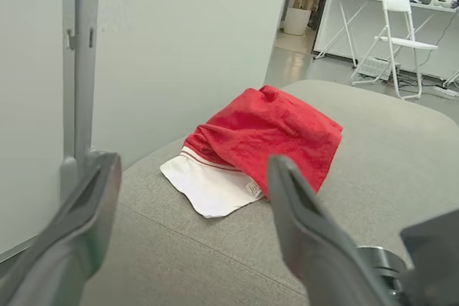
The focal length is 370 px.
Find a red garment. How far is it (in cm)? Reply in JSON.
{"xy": [267, 125], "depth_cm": 49.4}
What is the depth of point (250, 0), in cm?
120.7
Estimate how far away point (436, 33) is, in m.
3.373
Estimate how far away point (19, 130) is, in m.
0.659
